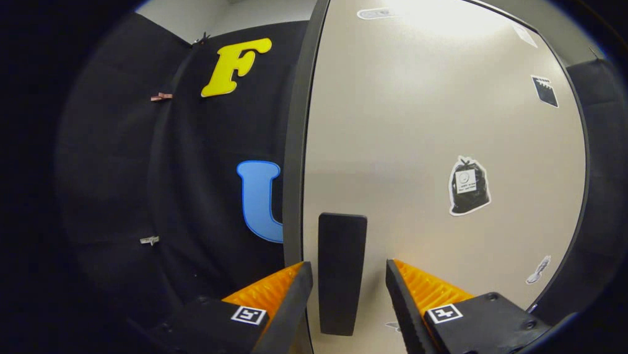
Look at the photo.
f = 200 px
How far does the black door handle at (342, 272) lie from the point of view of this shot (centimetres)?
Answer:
Roughly 13.5 cm.
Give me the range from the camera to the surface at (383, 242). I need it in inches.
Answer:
Depth: 5.4 in.
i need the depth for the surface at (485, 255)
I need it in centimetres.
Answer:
Depth: 11.9 cm.
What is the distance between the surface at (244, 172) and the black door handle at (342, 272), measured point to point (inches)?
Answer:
It comes to 20.4 in.
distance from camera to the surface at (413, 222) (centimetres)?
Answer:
I'd say 13.3 cm.
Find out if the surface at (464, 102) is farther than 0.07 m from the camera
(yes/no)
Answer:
Yes
